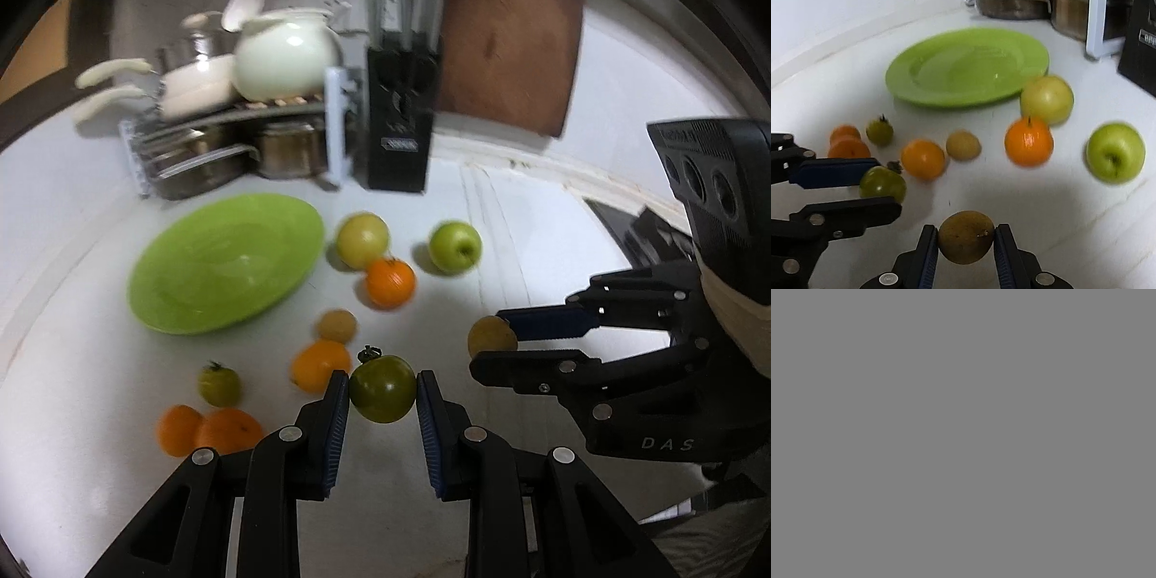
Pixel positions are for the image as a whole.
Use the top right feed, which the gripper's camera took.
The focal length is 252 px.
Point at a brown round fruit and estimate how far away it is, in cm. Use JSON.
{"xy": [966, 238], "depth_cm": 10.9}
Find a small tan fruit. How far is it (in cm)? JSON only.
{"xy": [963, 144], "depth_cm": 20.9}
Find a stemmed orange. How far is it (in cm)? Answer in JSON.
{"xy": [1028, 141], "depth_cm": 18.9}
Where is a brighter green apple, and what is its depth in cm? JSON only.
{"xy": [1116, 151], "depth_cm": 15.9}
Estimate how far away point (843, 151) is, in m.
0.21
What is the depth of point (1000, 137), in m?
0.24
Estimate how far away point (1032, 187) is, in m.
0.20
